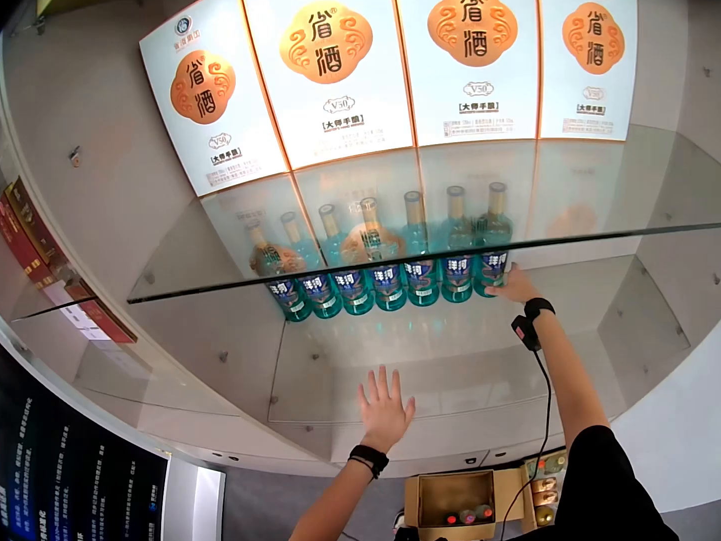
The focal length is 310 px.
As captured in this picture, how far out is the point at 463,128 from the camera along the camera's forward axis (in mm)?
355

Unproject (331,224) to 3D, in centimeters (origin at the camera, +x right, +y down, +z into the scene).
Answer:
(-5.4, -8.5, 56.5)

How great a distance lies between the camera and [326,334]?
822mm

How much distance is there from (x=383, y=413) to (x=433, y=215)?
38.3cm

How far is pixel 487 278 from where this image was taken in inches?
24.61

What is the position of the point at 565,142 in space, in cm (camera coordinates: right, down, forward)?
(29.2, -19.3, 35.0)

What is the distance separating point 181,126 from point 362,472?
57.2 cm

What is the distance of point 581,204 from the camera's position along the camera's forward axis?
400 millimetres

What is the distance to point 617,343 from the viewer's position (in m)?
0.737

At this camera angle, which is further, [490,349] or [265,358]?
[490,349]

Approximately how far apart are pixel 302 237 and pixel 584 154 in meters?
0.524

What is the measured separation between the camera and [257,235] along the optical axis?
23.47 inches

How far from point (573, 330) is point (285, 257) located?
0.988 m

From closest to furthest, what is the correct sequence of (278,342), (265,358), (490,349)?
(265,358) → (278,342) → (490,349)

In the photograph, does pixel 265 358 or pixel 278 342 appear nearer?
pixel 265 358

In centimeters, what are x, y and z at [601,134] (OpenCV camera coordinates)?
(35.3, -21.4, 32.5)

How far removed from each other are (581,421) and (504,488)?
0.985m

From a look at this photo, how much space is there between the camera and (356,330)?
2.635 feet

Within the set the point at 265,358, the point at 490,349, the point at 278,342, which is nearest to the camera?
the point at 265,358

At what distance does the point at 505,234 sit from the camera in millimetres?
538

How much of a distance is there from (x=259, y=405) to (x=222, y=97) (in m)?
0.541

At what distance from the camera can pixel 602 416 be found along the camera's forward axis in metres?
0.249
